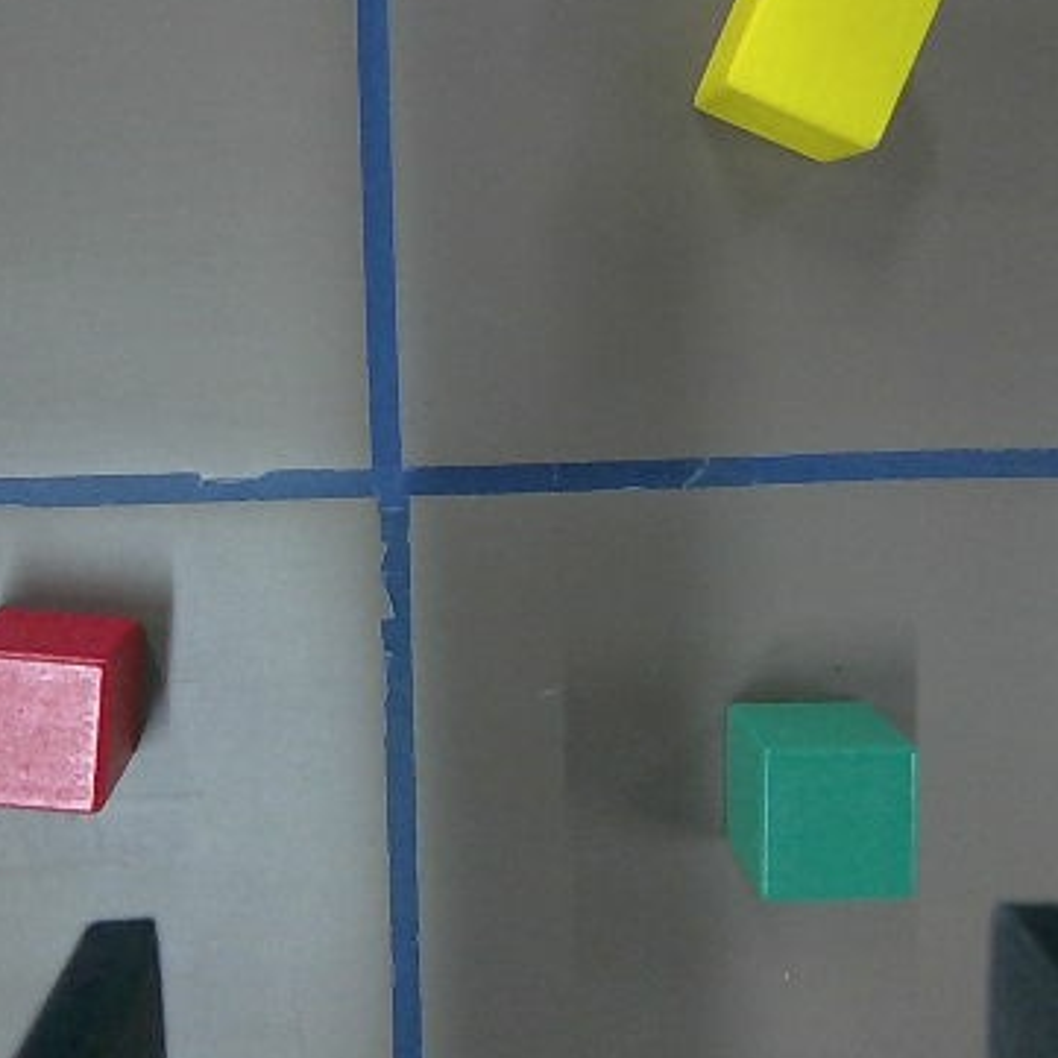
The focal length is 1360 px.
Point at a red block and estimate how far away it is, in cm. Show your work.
Position in the image: (45, 690)
Edges: (38, 808), (52, 612)
Size in pixels = √((52 − 38)² + (808 − 612)²) = 196 px
True size ≈ 6.3 cm
Distance = focal length × true size / size in pixels = 1360 × 6.3 / 196 = 43.7 cm
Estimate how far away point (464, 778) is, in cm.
46.5
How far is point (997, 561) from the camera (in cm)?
46.4
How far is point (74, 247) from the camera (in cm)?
43.9
